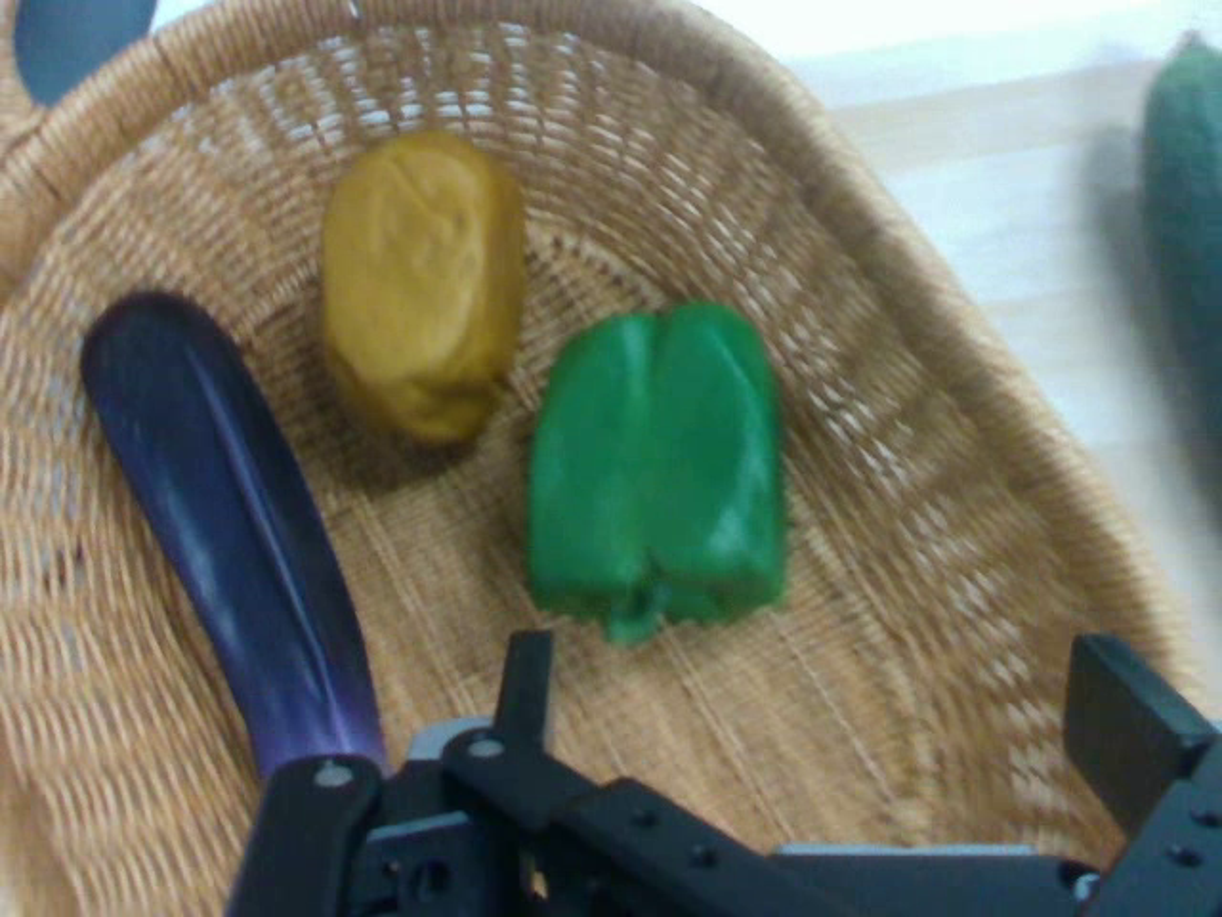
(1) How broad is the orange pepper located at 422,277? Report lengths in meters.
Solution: That'd be about 0.059 m.
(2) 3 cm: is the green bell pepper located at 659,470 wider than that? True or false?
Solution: True
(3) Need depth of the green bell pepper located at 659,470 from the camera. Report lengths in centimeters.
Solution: Its depth is about 27.4 cm.
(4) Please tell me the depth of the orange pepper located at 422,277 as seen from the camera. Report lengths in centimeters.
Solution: Depth: 30.0 cm.
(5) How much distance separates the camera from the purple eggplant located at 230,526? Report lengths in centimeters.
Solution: The camera is 31.2 cm from the purple eggplant located at 230,526.
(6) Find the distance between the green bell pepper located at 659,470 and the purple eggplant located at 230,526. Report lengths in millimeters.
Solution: Somewhere around 121 mm.
